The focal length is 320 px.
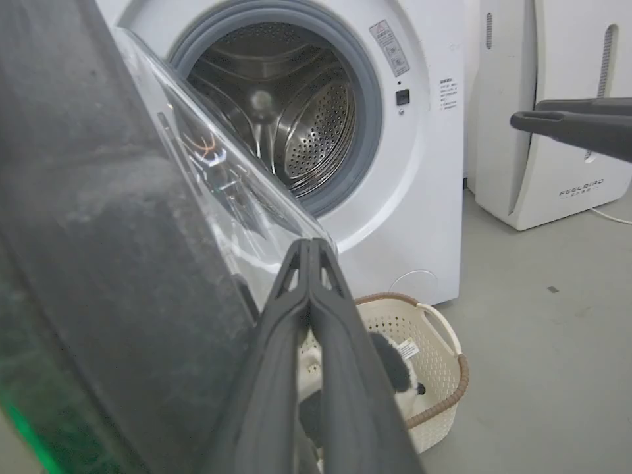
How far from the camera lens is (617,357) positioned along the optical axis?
555 mm

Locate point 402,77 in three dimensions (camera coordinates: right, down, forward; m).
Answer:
(0.132, -0.245, 0.482)

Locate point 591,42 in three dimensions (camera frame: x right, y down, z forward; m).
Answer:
(0.592, -0.418, 0.639)

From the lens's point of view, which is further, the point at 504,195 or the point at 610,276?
the point at 504,195

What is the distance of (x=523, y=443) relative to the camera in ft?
1.584

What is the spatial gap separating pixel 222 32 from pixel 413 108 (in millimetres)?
304

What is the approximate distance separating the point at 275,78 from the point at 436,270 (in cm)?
59.0

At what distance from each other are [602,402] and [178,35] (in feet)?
2.773

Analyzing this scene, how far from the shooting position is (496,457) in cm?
47.6

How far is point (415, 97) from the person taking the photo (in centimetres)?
49.9

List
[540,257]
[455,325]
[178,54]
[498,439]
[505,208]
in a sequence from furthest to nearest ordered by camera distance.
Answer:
[505,208] > [540,257] > [455,325] > [498,439] > [178,54]

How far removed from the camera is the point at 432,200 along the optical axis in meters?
0.578

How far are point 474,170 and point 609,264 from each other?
48.1 centimetres

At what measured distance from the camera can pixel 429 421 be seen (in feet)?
1.378

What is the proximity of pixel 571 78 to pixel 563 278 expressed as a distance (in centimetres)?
45.5

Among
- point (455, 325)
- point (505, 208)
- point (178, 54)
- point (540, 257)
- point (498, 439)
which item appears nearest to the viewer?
point (178, 54)

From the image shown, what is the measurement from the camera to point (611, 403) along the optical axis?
495 mm

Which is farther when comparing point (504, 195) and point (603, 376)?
point (504, 195)

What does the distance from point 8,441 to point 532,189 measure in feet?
4.550

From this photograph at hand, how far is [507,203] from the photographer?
903 mm

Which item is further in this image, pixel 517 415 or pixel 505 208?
pixel 505 208

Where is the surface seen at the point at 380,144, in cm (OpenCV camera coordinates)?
(10.6, -15.4, 52.9)

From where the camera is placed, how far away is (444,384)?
480 millimetres
